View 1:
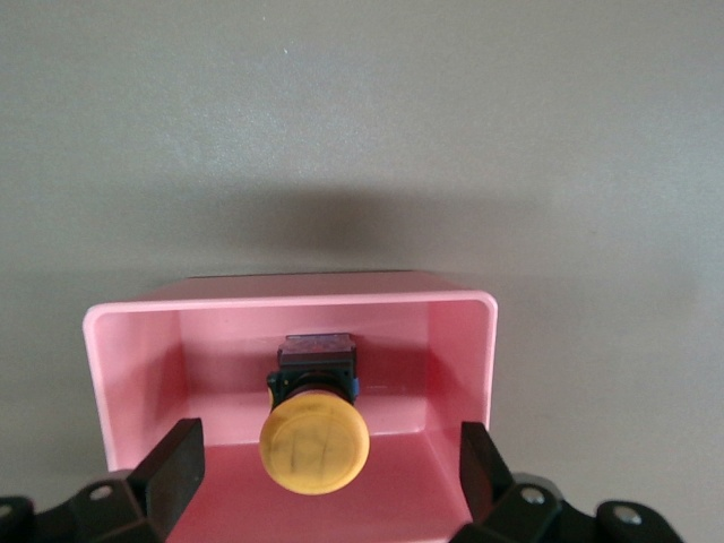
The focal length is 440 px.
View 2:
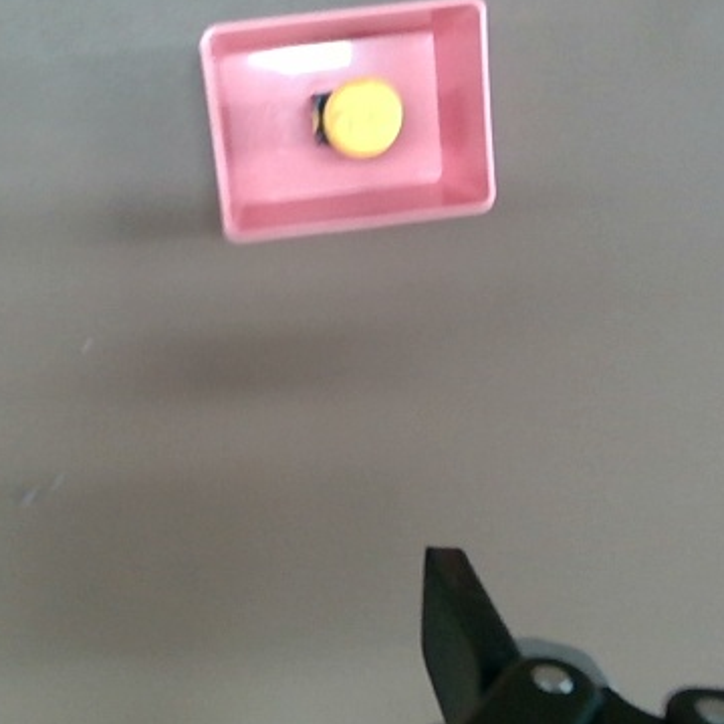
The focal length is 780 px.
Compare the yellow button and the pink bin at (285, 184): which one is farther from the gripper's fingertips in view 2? the pink bin
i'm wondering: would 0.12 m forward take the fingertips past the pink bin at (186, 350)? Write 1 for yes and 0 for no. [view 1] 1
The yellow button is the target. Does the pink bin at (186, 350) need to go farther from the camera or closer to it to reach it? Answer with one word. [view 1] closer
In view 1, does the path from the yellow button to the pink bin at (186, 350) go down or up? up
